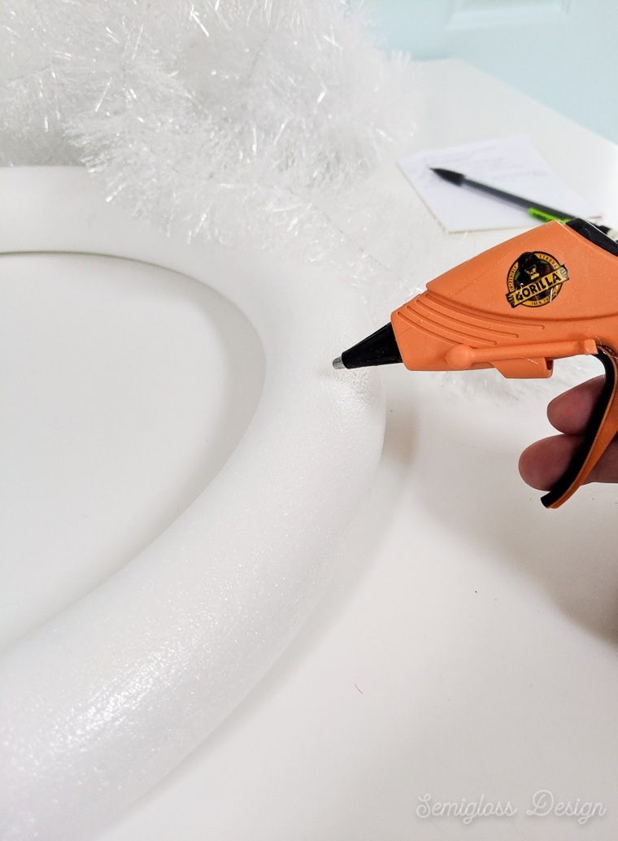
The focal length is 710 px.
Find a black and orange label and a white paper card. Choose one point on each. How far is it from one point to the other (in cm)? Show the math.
Black and orange label: at (535, 279), depth ≈ 25.9 cm
White paper card: at (492, 172), depth ≈ 57.3 cm
Gap across the image ≈ 16.3 cm
Depth gap = 57.3 − 25.9 = 31.4 cm
Total distance = √(gap across the image² + depth gap²) = √(16.3² + 31.4²) = 35.4 cm
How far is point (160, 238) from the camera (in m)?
0.417
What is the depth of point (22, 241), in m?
0.438
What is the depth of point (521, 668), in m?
0.278
